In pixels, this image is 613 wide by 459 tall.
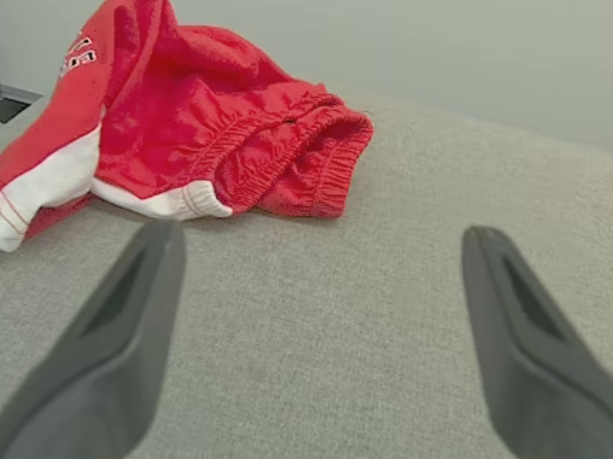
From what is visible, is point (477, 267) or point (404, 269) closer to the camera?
point (477, 267)

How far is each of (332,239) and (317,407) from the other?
0.11m

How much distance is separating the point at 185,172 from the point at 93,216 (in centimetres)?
5.5

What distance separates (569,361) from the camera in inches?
3.19

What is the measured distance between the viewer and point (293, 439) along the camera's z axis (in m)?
0.28

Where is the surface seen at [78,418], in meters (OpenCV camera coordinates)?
(-0.023, 0.020, 0.072)

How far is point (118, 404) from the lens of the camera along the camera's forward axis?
0.08 metres

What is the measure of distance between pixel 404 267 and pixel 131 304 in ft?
0.97

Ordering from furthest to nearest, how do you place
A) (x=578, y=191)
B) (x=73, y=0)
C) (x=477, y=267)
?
1. (x=73, y=0)
2. (x=578, y=191)
3. (x=477, y=267)

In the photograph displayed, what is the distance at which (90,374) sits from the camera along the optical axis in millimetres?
75

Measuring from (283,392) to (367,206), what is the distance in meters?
0.15

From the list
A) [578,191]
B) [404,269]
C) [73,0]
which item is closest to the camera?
[404,269]

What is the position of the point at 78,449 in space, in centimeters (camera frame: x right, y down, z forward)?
(-2.3, 2.2, 7.0)

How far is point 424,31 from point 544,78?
0.547ft

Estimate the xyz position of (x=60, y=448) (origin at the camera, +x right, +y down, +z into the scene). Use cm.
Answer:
(-2.4, 2.2, 6.8)

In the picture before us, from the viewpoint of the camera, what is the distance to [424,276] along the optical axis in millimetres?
369

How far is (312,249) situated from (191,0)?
25.54 inches

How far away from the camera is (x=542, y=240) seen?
414mm

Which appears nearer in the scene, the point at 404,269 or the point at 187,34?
the point at 404,269

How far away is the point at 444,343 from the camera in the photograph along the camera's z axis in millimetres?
333

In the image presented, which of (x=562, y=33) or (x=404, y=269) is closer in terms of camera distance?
(x=404, y=269)

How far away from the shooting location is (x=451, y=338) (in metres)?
0.34

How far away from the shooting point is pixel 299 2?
89.2cm
